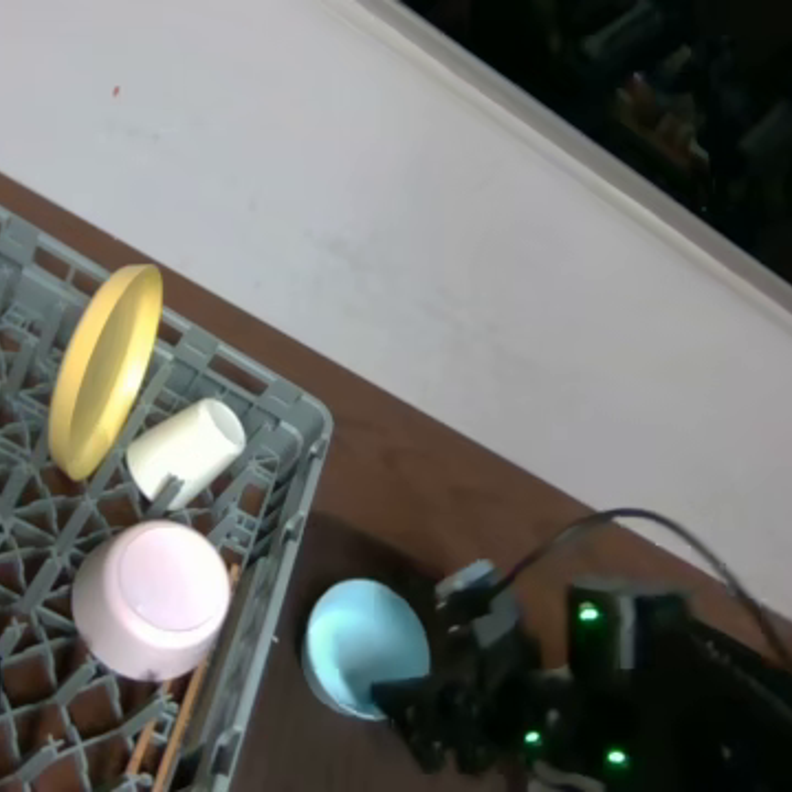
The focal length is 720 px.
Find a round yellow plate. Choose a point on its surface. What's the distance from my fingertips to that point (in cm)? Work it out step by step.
Where the fingertips would meet: at (301, 649), depth ≈ 9.5 cm
Round yellow plate: at (115, 333), depth ≈ 55.8 cm
Forward = object depth - fingertip depth = 55.8 - 9.5 = 46.3 cm
Right of the fingertips ≈ -15.0 cm
Down from the fingertips ≈ -8.4 cm
Total distance = sqrt(forward^2 + right^2 + down^2) = sqrt(46.3^2 + (-15.0)^2 + (-8.4)^2) = 49.4 cm
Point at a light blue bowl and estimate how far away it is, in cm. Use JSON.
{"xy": [364, 641], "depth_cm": 67.5}
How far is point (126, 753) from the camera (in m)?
0.516
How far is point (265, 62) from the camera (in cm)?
68.3
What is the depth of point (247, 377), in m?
0.721
